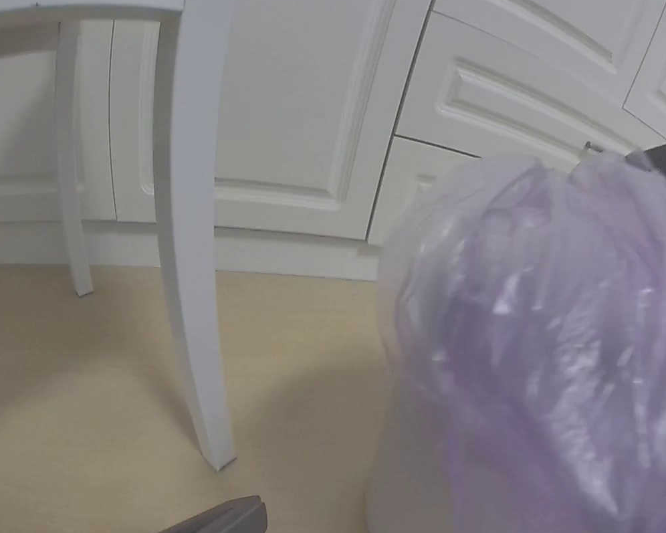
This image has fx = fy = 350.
1. What's the camera depth reading for the point at [325, 288] (inches)?
roughly 24.1 inches
2. Which lies at the greater depth: the point at [336, 473] or the point at [610, 144]?
the point at [610, 144]
3. Would you say the point at [193, 207] sits under 10 inches away from the camera?
yes
4. What's the distance to the point at [241, 350] from the camera position (inches)?
roughly 18.0 inches
5. Estimate the true distance between the point at [610, 144] and the point at [193, 207]. Report lengths in inches.
roughly 27.6 inches
6. Give me the range from the camera to the point at [401, 126]. Report lengths in inches.
roughly 19.7 inches
7. Depth estimate for the point at [549, 71], please. Report lengths in inches.
roughly 17.9 inches
8. distance from the point at [241, 350] to the point at [325, 288] (inches)?
roughly 8.0 inches
